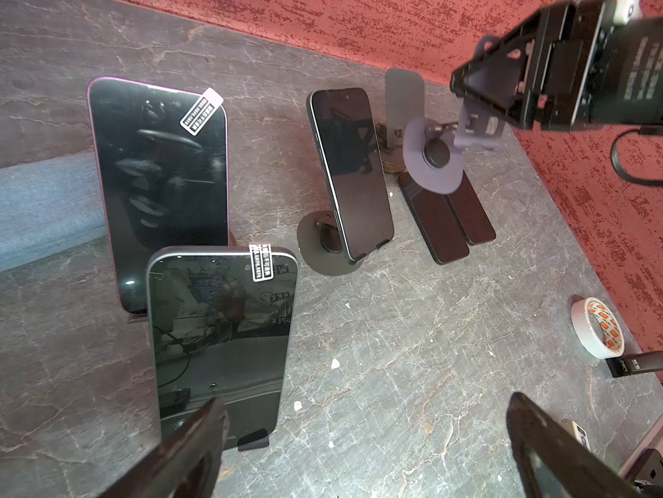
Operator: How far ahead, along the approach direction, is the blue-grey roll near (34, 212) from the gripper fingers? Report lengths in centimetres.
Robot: 13.8 centimetres
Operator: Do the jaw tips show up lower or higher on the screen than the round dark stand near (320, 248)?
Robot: Lower
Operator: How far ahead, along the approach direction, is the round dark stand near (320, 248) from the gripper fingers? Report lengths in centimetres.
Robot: 23.6 centimetres
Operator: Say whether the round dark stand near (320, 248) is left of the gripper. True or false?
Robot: True
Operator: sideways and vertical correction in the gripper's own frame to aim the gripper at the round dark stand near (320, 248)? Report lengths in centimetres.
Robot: 5.1 centimetres left / 6.0 centimetres down
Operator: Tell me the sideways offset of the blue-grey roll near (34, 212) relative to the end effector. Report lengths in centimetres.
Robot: 24.2 centimetres left
